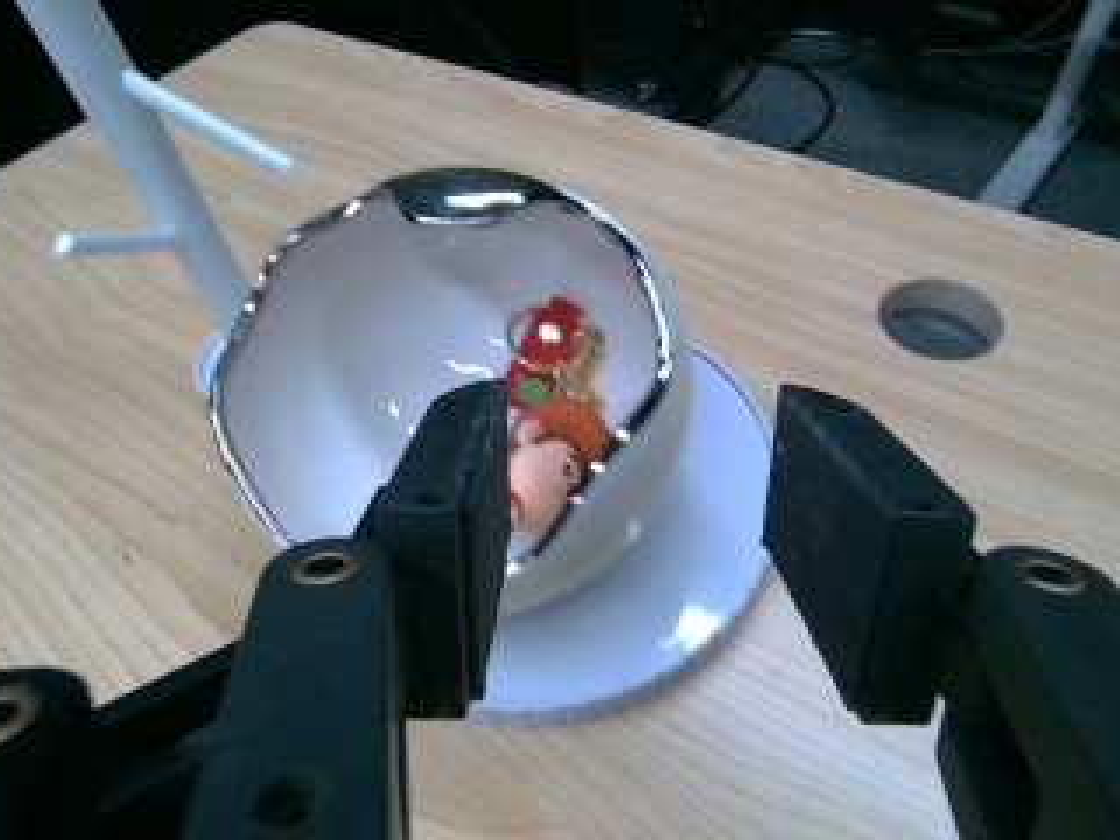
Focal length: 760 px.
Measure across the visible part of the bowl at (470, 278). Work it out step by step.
True size: about 13.4 cm
Opposite edges: (243, 311), (678, 443)
Apparent size = sqrt((678 - 243)^2 + (443 - 311)^2) = 455 px
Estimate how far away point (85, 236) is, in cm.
23.2
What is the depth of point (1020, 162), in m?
1.34
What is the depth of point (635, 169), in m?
0.41
